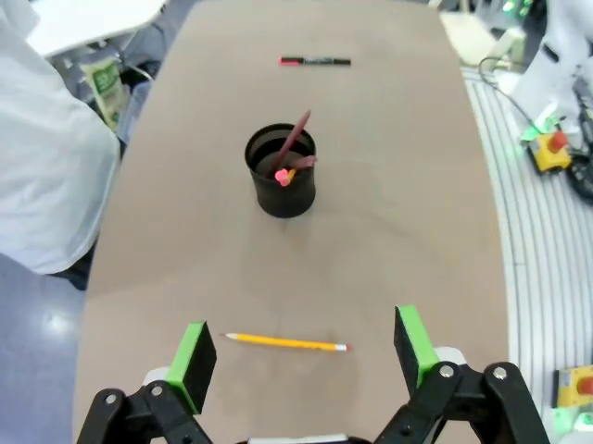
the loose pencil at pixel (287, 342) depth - 392 mm
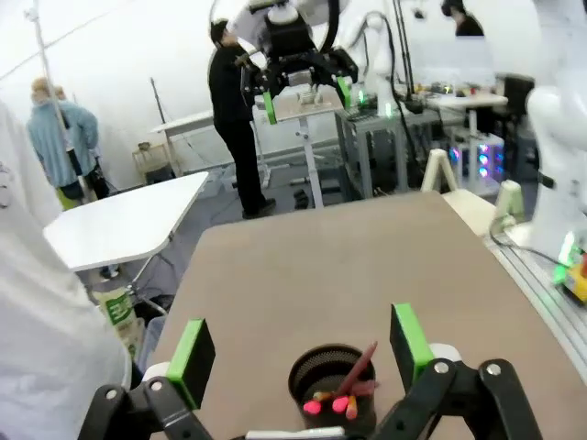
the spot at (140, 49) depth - 3508 mm
